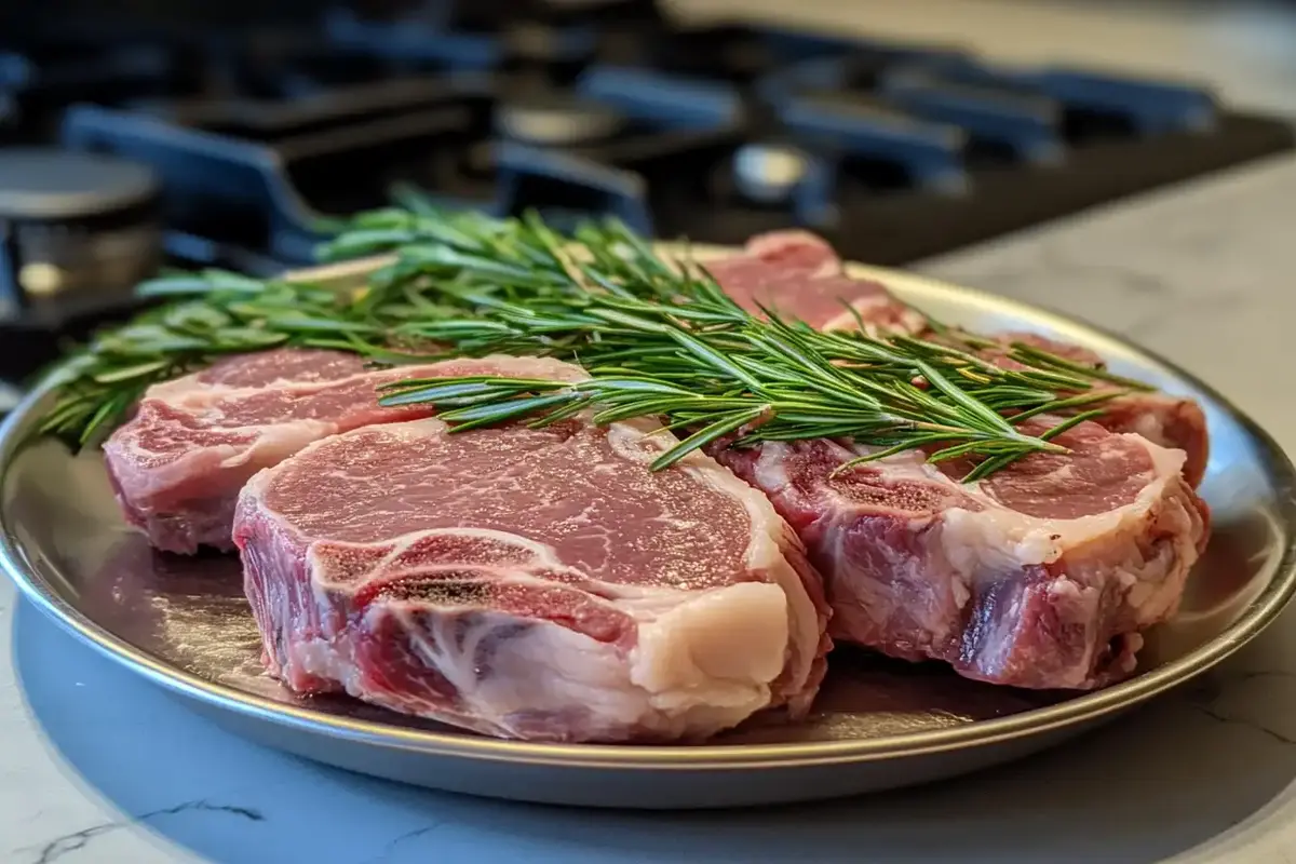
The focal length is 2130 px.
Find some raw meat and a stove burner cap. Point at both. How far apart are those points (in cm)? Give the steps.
Raw meat: pixel (530, 584), depth ≈ 37.8 cm
Stove burner cap: pixel (556, 122), depth ≈ 72.4 cm
Gap in the image plane ≈ 13.3 cm
Depth gap = 72.4 - 37.8 = 34.6 cm
Straight-line distance = sqrt(gap in the image plane^2 + depth gap^2) = sqrt(13.3^2 + 34.6^2) = 37.1 cm
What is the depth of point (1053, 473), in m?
0.409
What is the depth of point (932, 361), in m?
0.439
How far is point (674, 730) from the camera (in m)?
0.374
